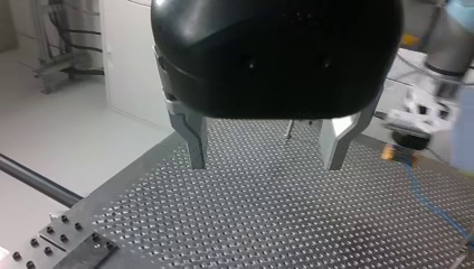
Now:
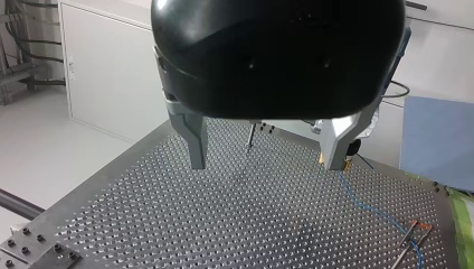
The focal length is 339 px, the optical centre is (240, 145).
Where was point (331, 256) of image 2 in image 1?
[377, 257]
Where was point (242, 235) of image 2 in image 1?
[280, 231]
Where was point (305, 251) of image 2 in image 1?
[349, 251]
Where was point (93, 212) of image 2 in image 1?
[130, 201]
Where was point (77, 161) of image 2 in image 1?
[115, 150]
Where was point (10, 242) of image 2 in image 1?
[49, 229]
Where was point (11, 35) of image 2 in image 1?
[54, 25]
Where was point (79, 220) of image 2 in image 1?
[116, 209]
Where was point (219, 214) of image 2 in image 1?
[256, 208]
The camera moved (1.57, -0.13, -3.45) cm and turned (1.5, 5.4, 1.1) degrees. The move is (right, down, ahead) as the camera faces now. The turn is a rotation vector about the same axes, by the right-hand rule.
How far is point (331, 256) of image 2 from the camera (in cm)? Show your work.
Same point in image 1: (377, 257)
Lens distortion: small
Without the rotation = (377, 257) rotated by (-1.5, -5.4, -1.1) degrees = (344, 261)
Parallax in x = 344 - 331 = 13 px
Pixels from centre = 344 - 240 = 104 px
Depth = (focal length * move right - pixels from centre * move ahead) / parallax = (339 * 1.57 - 104 * (-3.45)) / 13 = (532.23 - (-358.8)) / 13 = 891.03 / 13 = 68.5 cm
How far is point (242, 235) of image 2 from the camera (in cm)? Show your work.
Same point in image 1: (280, 231)
Lens distortion: small
Without the rotation = (280, 231) rotated by (-1.5, -5.4, -1.1) degrees = (250, 239)
Parallax in x = 250 - 242 = 8 px, too small to triangulate
Estimated depth ≈ 68.0 cm
